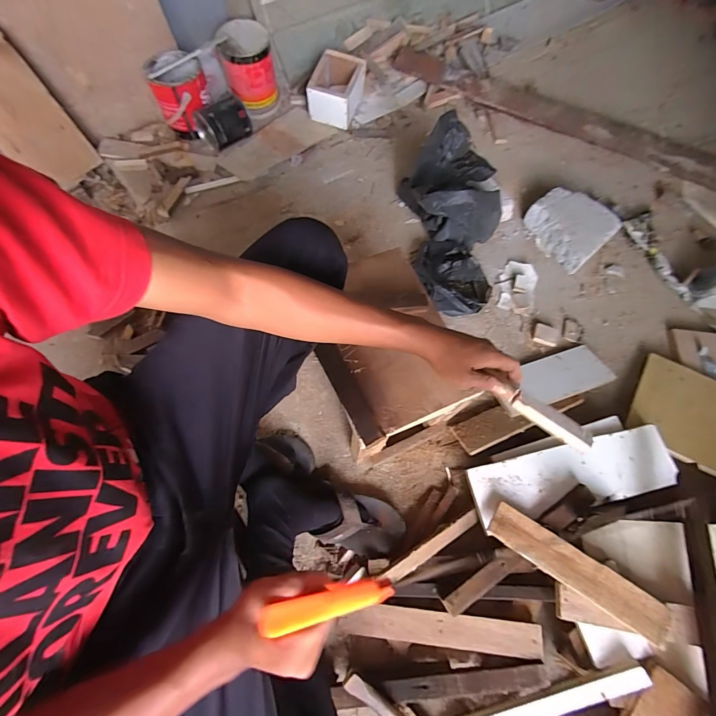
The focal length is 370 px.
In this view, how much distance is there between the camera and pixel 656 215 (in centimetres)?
106.1

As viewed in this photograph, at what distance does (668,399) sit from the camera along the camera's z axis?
81.6cm

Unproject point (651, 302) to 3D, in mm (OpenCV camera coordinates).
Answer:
(737, -140, 927)

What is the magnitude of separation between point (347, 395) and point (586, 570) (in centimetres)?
49.8

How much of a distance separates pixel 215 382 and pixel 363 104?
43.54 inches

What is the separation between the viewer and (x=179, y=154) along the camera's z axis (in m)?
1.06

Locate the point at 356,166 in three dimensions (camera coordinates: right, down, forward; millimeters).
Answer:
(-5, -549, 1061)

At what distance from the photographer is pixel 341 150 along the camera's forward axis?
1102 mm

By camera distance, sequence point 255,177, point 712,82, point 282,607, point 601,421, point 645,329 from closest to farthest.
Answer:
point 282,607
point 601,421
point 645,329
point 255,177
point 712,82

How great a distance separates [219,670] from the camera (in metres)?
0.32

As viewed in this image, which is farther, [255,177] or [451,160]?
[255,177]

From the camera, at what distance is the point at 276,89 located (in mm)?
1135

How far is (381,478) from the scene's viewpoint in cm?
75.2

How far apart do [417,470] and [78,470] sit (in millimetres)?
611

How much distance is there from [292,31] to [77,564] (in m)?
1.42

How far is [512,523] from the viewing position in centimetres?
65.1

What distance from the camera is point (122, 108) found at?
40.81 inches

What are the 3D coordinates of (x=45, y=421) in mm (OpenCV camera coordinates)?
(-210, 43, 248)

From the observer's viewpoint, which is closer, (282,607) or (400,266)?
(282,607)

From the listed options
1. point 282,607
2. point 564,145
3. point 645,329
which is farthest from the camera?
point 564,145

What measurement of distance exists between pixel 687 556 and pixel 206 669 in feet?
2.53

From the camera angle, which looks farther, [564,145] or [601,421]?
[564,145]

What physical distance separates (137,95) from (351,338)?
3.595ft
